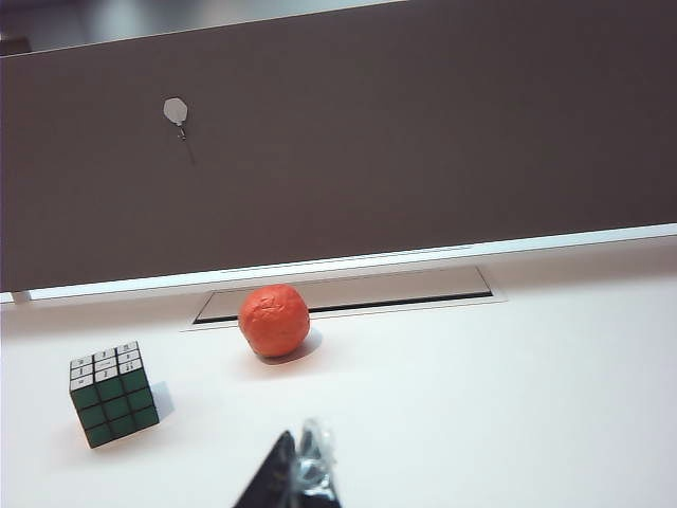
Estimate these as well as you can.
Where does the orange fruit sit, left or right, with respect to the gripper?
Left.
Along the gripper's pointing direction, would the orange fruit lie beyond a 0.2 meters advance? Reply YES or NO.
YES.
